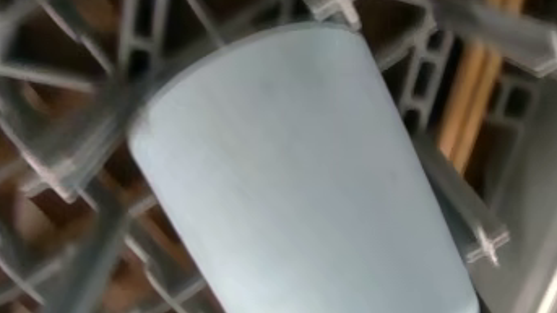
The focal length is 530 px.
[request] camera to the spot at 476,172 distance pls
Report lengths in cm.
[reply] 22.2 centimetres
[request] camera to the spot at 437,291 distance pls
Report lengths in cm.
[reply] 11.9 centimetres
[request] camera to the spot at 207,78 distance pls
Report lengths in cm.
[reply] 12.8 centimetres
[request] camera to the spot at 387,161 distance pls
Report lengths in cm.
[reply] 12.7 centimetres
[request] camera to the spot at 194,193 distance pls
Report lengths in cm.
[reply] 13.1 centimetres
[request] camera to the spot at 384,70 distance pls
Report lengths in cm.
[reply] 19.8 centimetres
